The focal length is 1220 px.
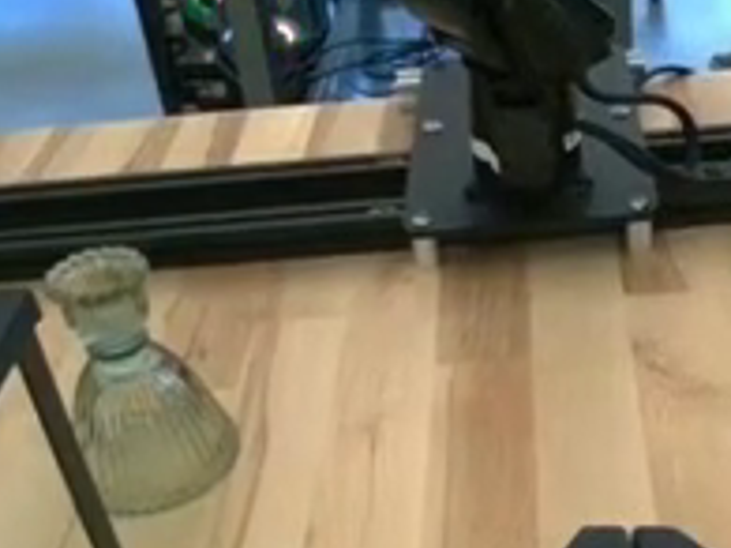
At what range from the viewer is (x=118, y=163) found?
78.6 cm

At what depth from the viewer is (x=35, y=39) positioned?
11.605 ft

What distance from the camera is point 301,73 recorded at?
7.742ft

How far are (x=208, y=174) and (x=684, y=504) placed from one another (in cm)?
37.2

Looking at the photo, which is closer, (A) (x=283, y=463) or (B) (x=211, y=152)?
(A) (x=283, y=463)

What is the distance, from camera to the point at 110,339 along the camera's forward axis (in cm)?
48.7

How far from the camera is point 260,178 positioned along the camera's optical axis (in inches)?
27.57

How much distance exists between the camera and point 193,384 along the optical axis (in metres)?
0.513

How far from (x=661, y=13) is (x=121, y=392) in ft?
8.935

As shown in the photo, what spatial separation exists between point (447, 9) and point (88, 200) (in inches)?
10.11

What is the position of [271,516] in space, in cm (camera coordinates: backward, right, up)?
(-48.5, -3.6, -9.7)

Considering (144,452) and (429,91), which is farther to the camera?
(429,91)

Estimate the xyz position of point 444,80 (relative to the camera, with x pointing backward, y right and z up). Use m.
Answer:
(-0.764, 0.051, 0.118)

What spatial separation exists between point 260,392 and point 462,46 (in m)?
0.188

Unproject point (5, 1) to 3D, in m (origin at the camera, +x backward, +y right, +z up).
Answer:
(-3.865, -1.054, 0.799)

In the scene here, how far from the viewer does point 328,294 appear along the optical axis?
0.621 m

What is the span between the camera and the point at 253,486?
1.651ft

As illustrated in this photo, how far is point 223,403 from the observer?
55.6 centimetres

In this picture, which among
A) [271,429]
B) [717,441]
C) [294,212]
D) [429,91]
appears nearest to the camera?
[717,441]

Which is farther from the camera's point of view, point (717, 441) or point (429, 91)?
point (429, 91)

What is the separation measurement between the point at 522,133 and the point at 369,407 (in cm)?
16.7

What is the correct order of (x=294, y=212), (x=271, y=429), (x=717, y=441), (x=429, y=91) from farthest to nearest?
(x=429, y=91), (x=294, y=212), (x=271, y=429), (x=717, y=441)

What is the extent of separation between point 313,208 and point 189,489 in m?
0.209
